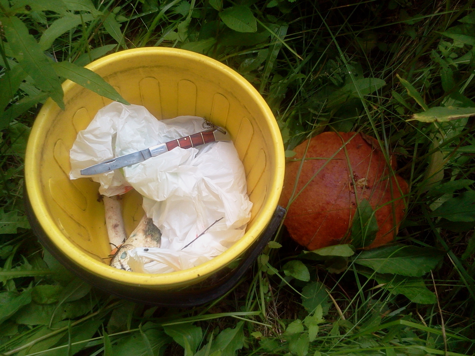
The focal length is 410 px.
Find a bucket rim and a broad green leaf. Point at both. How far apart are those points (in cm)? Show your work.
Bucket rim: pixel (142, 276), depth ≈ 38.3 cm
Broad green leaf: pixel (401, 260), depth ≈ 51.6 cm
Difference in the image plane ≈ 29.3 cm
Depth difference = 51.6 − 38.3 = 13.3 cm
Distance = √(difference in the image plane² + depth difference²) = √(29.3² + 13.3²) = 32.2 cm
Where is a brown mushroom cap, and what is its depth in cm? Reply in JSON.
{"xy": [341, 190], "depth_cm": 49.0}
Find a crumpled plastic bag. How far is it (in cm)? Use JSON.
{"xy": [169, 182], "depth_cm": 49.8}
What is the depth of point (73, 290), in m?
0.491
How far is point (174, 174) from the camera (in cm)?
50.2
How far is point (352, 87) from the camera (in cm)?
54.4
